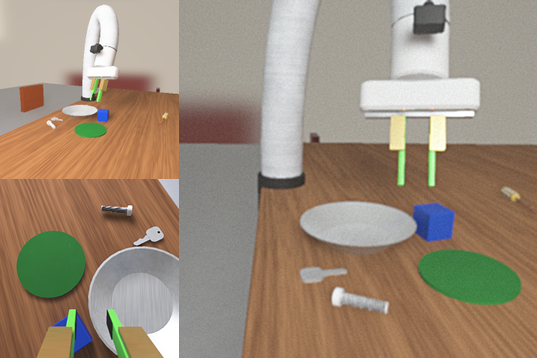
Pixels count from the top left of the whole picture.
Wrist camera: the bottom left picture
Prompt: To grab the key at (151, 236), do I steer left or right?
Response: Right

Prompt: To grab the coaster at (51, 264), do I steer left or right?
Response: Left

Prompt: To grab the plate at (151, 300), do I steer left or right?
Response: Right

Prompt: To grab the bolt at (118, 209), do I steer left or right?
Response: Right

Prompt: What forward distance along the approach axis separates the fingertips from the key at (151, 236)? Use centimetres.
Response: 10.0 cm

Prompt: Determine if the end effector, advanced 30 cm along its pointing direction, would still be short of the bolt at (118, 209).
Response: No

